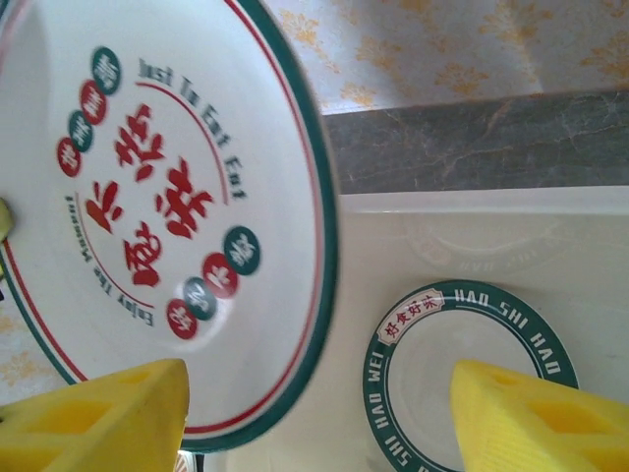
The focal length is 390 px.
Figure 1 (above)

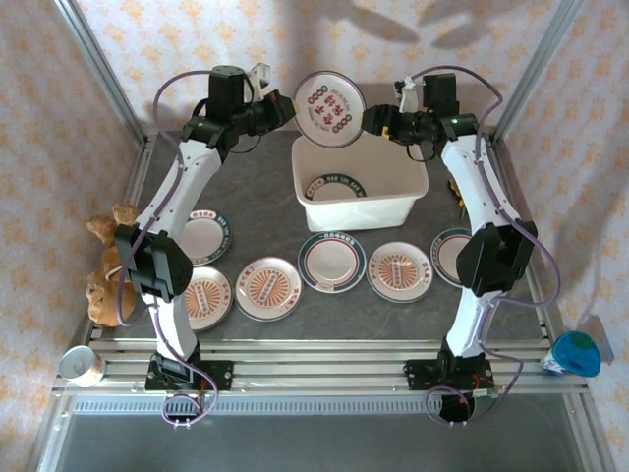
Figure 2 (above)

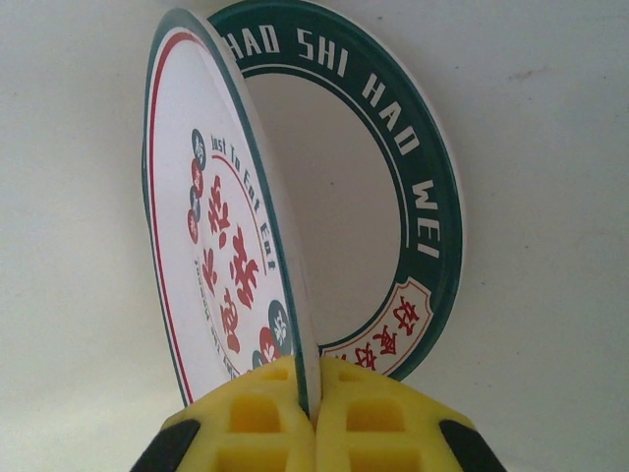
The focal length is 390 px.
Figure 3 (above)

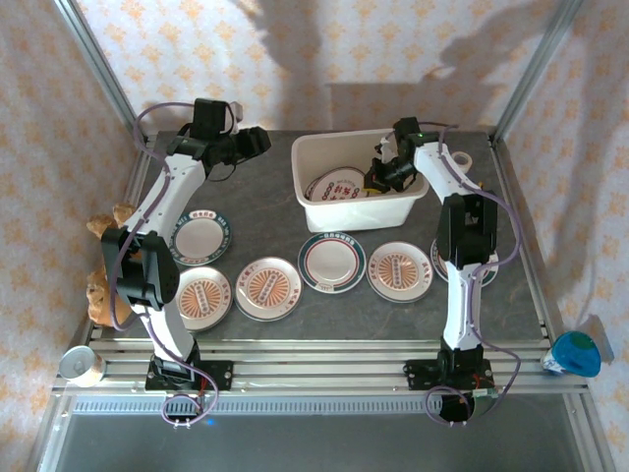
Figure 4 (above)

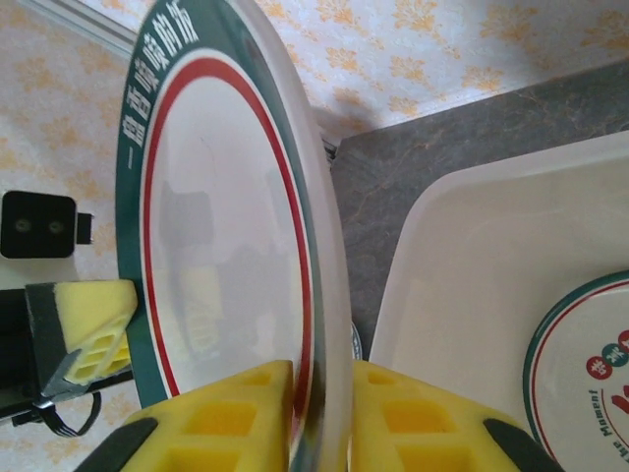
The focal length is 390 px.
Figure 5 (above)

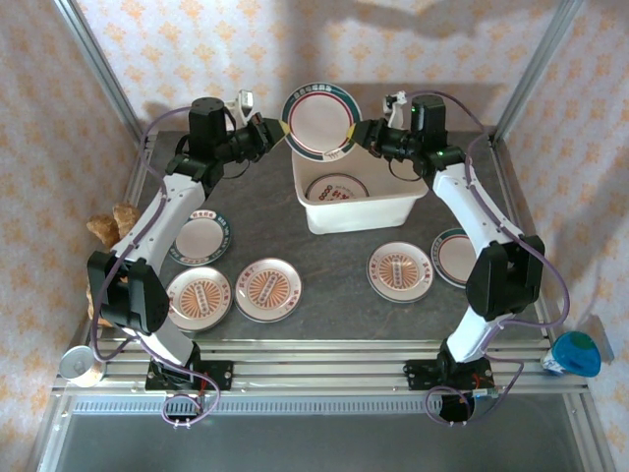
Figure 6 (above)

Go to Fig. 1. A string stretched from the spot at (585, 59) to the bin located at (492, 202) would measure 0.238 metres.
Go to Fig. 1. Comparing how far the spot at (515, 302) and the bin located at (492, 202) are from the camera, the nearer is the bin located at (492, 202).
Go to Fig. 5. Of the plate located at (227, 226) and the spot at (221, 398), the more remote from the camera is the plate located at (227, 226).
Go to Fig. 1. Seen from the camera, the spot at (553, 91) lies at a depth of 0.381 metres.
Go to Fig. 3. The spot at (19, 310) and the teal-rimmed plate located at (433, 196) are 0.198 metres apart.
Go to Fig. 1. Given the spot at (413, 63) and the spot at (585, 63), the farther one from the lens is the spot at (413, 63).
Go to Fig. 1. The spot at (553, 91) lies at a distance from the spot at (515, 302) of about 0.222 metres.
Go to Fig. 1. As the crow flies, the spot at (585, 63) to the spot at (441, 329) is 0.270 metres.
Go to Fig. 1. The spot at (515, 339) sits 0.313 metres from the camera.
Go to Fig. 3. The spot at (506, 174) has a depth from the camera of 0.134 metres.
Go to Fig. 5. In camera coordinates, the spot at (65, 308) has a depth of 0.182 metres.
